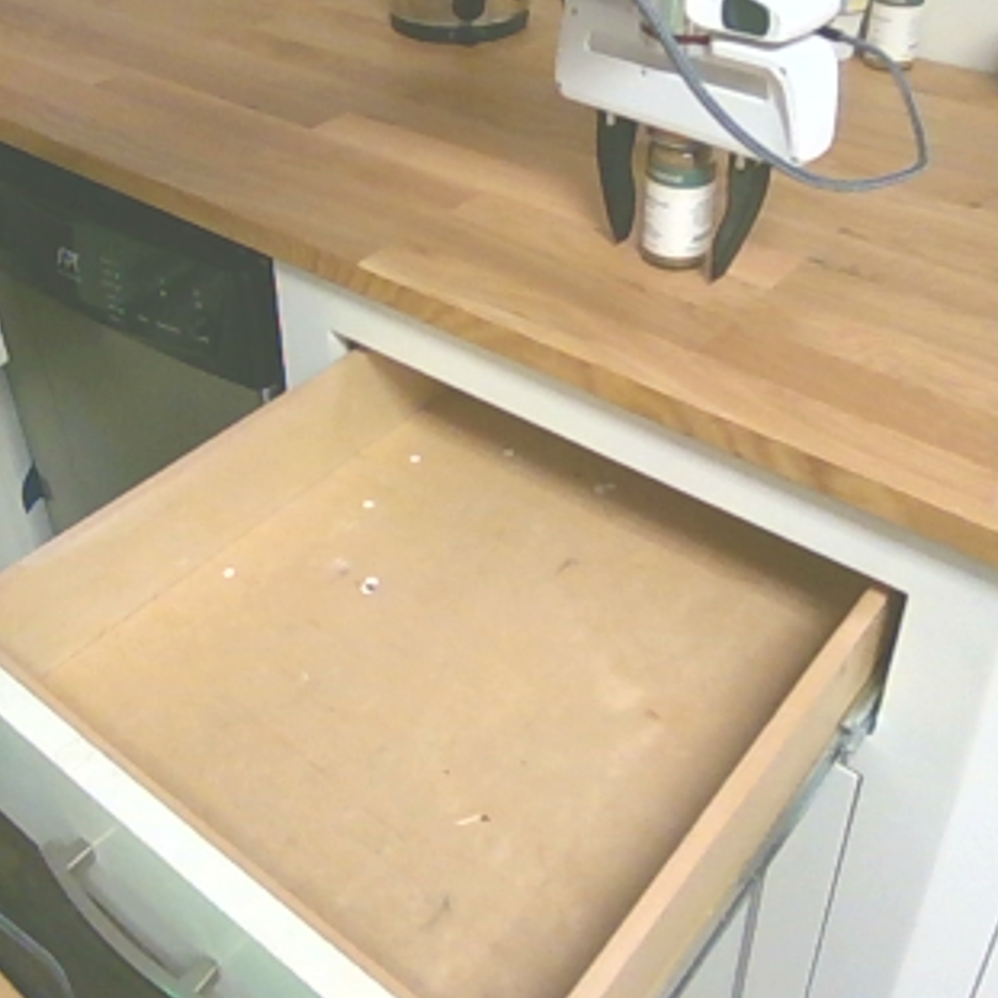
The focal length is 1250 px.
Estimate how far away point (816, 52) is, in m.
0.729
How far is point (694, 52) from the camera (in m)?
0.774
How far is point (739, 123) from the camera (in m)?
0.766
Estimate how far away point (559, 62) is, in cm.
85.4
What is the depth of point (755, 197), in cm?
80.4
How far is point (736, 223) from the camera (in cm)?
80.5
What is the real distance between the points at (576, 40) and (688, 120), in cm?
10.0
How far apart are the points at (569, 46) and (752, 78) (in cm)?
14.2
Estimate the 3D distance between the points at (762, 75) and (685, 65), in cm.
5.6
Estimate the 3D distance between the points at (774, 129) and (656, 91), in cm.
8.9
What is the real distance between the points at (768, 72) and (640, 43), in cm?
9.7
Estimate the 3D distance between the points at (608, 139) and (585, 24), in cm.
8.1
